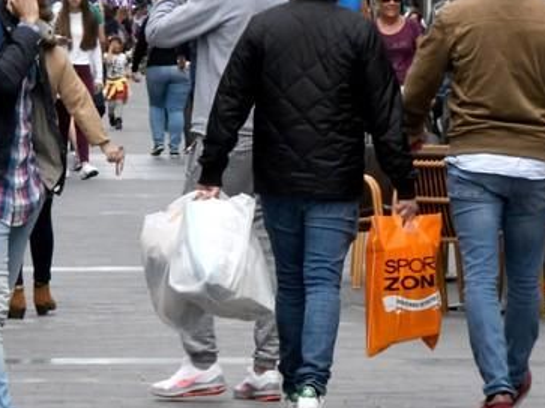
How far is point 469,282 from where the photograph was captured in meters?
10.2

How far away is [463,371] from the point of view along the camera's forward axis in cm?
1166

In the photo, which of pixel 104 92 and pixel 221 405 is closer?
pixel 221 405

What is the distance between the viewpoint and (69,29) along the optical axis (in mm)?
24277

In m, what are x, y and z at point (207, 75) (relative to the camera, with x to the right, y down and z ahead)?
(-0.25, -0.49, 10.86)

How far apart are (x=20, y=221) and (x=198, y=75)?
199 cm

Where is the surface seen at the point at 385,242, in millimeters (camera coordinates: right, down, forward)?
(398, 135, 10023)

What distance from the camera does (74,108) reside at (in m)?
9.46

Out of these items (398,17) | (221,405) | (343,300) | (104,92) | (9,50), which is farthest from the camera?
(104,92)

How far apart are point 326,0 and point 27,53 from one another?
1.44m

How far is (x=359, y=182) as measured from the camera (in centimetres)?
992

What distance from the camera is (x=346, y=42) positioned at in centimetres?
981

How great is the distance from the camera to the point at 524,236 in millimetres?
10213

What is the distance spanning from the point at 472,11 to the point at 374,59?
0.56 metres

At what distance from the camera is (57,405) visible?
1045cm

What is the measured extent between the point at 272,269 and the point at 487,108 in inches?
249

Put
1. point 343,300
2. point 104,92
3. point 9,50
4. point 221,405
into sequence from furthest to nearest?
point 104,92, point 343,300, point 221,405, point 9,50

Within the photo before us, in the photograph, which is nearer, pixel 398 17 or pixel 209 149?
pixel 209 149

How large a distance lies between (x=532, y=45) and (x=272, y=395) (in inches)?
65.8

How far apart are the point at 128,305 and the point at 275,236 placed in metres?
4.42

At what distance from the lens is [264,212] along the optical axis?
1008 centimetres

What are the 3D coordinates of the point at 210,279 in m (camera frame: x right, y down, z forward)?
(-0.21, 0.26, 9.89)

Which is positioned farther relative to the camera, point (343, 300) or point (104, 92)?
point (104, 92)
